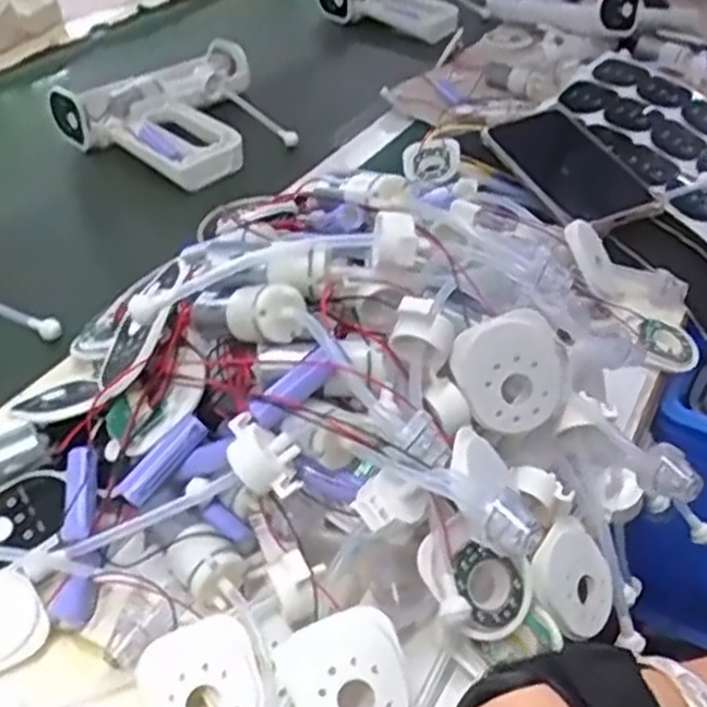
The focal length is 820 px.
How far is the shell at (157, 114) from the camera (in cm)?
80.7
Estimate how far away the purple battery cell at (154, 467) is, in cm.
39.6
